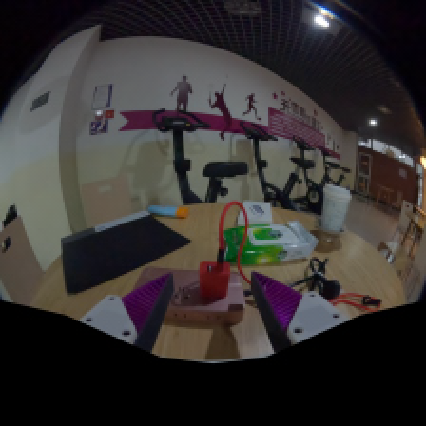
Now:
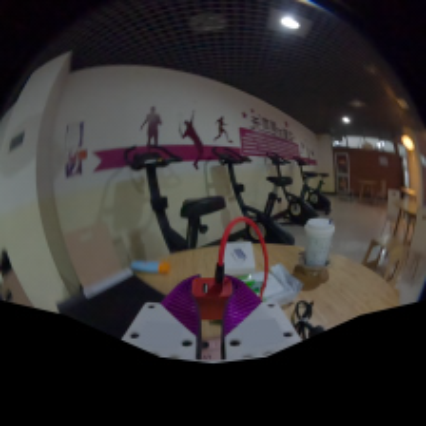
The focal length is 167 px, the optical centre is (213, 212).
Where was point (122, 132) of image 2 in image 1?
[152, 96]
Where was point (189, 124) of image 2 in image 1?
[219, 96]
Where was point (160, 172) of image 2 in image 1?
[186, 136]
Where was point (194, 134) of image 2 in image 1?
[224, 106]
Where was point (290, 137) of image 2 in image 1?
[317, 126]
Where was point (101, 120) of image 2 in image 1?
[131, 84]
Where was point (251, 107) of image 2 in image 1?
[283, 90]
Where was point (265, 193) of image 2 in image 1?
[286, 173]
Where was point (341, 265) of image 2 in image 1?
[353, 240]
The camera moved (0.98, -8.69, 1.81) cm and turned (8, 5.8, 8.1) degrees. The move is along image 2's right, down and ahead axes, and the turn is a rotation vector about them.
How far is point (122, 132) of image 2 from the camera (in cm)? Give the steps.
Match in image 1: (152, 96)
Lens distortion: too large to triangulate
Estimated depth ≈ 147.0 cm
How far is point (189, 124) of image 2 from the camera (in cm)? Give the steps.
Match in image 1: (219, 96)
Lens distortion: too large to triangulate
Estimated depth ≈ 197.0 cm
